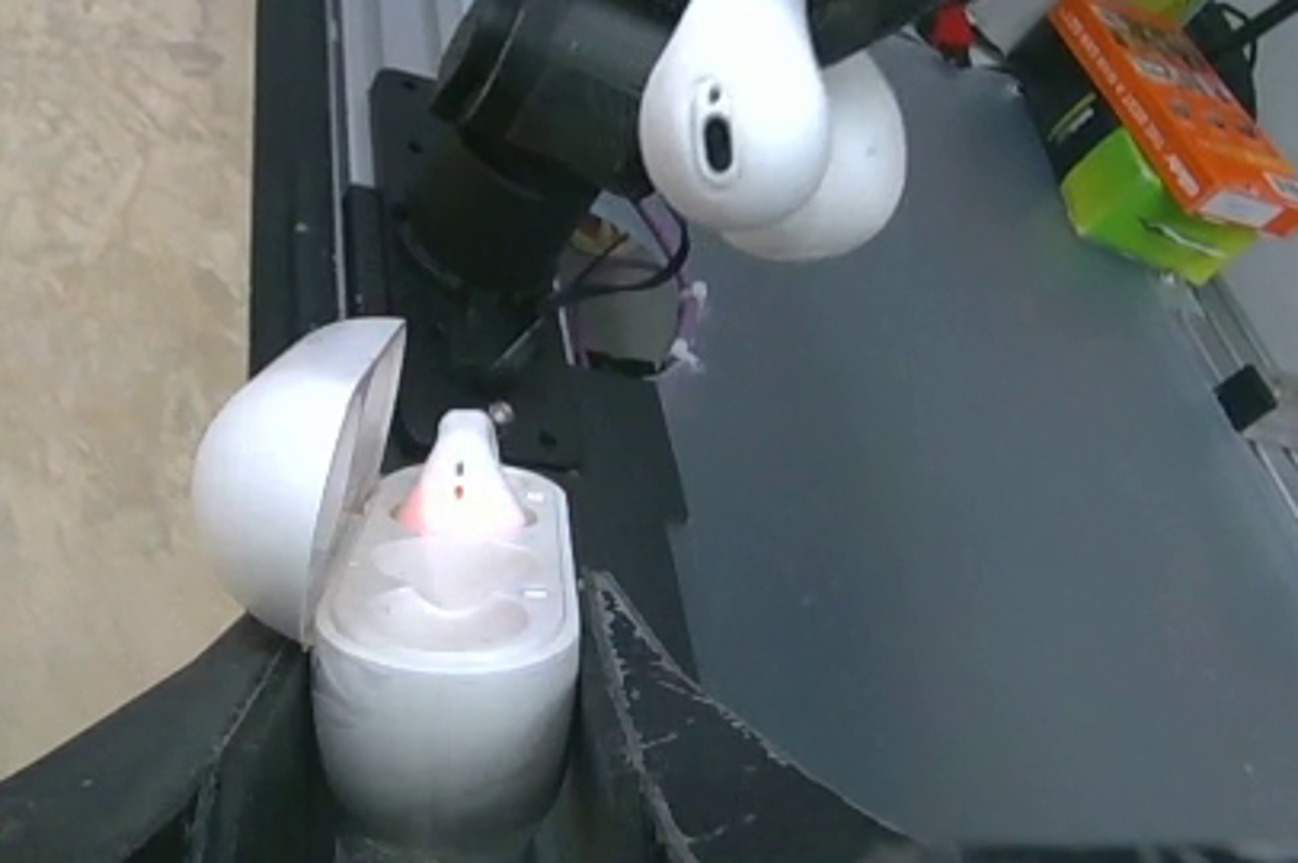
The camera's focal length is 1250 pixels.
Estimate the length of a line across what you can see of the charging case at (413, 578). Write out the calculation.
Real size ≈ 4.9 cm
Endpoints: (293, 346), (539, 820)
Size in pixels = √((539 - 293)² + (820 - 346)²) = 534 px
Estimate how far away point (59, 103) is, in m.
0.462
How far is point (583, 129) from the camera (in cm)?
39.1
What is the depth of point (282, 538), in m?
0.104
